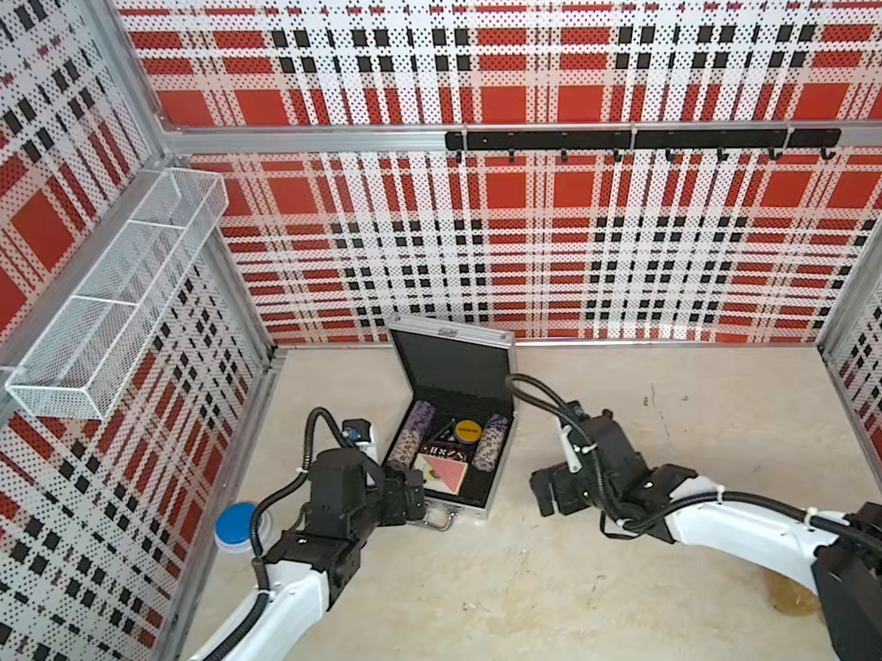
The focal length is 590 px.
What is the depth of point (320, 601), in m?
0.582
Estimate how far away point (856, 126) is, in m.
0.908
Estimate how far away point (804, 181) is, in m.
0.993
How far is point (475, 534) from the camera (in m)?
0.963
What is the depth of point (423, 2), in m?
0.781
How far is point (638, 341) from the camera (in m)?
1.282
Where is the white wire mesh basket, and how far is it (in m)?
(81, 366), 0.693 m
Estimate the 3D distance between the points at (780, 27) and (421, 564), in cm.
92.6
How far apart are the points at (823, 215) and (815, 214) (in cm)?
1.7
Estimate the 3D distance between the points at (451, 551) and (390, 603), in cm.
12.1
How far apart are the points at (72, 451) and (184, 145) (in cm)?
48.4
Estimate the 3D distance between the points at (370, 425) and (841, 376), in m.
0.978
